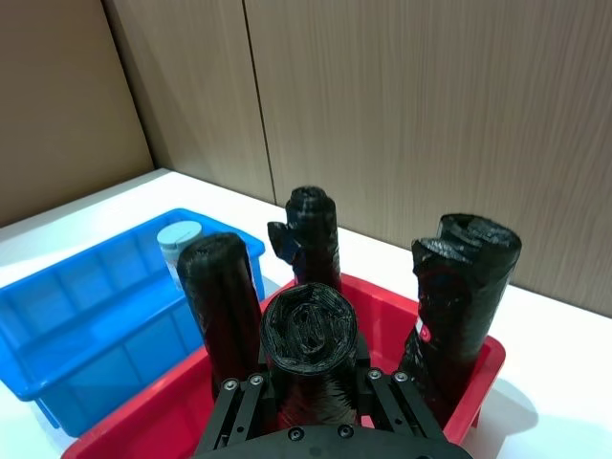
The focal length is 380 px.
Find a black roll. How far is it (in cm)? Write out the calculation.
Position in the image: (309, 324)
Edges: (267, 357), (356, 351)
Span in the image = sqrt((356 - 267)^2 + (357 - 351)^2) = 89 px
Actual span: about 3.1 cm
Depth = focal length * actual span / span in the image = 380 * 3.1 / 89 = 13.2 cm
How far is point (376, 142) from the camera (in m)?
0.46
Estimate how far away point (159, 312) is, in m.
0.33
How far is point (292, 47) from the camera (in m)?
0.48
